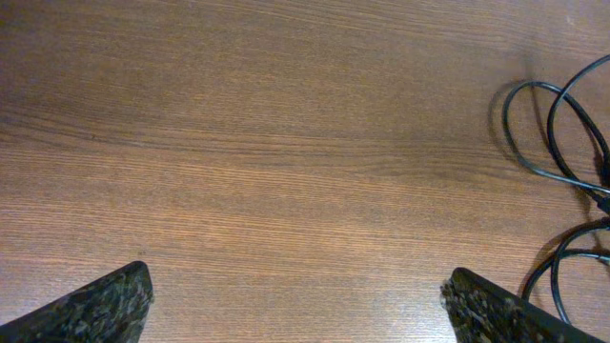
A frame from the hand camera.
[request] What's the z-distance of point (355, 319) from the camera (cm)?
[reply] It's 28.0 centimeters away.
[request] Tell me whether point (303, 286) is closer to the camera than point (62, 306).
[reply] No.
[request] Is the camera more than 20 centimeters away from point (52, 139)?
[reply] Yes.
[request] Determine whether point (158, 214) is positioned at a distance of less than 20 centimeters from the camera.
[reply] No.
[request] How much distance lies between point (303, 286) and point (355, 319), point to point (cm)?
[reply] Around 5.6 centimeters, point to point.
[request] What depth would a depth sensor at the camera report for point (120, 76) (cm)?
[reply] Approximately 30.8 centimeters.
[request] Please tell me the depth of point (13, 200) as seen from the camera. [cm]
[reply] 26.9 centimeters.
[request] Please determine how far apart point (52, 139) and point (13, 200) are. [cm]
[reply] About 6.1 centimeters apart.
